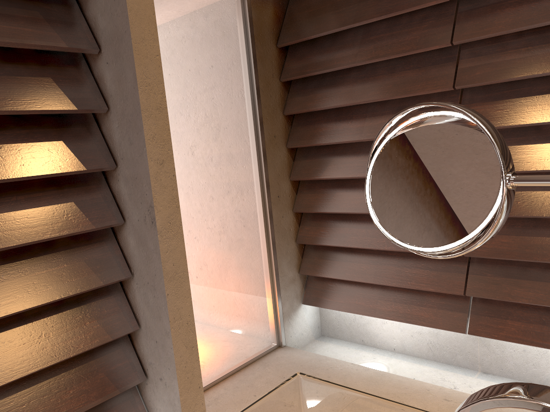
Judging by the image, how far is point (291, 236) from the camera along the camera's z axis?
2815mm

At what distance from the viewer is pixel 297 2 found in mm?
2709

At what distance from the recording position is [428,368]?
249 cm

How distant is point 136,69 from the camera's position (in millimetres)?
1451

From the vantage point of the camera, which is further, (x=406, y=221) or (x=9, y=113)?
(x=9, y=113)

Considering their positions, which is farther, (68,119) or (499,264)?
(499,264)

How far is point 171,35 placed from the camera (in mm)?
2192

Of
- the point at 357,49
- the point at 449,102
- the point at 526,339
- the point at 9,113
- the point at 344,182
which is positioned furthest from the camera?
the point at 344,182

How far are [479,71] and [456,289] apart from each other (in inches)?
39.0

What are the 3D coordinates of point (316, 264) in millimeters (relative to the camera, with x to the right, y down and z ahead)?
(241, 346, 2798)

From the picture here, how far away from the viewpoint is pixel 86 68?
5.24 ft

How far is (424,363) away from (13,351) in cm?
199

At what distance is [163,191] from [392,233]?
1079 millimetres

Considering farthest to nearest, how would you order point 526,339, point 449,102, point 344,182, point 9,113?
point 344,182
point 526,339
point 9,113
point 449,102

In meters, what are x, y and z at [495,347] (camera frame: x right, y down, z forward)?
(1.08, 0.70, 2.34)

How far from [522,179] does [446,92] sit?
6.20 ft

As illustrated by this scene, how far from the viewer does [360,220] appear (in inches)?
102

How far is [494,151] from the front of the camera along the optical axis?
1.70 feet

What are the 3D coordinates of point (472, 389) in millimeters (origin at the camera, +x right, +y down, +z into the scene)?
(932, 868, 2248)

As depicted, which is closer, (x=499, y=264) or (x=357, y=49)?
(x=499, y=264)

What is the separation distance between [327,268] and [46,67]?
5.88 ft

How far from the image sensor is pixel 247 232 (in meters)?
2.58

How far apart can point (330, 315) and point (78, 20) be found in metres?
2.16
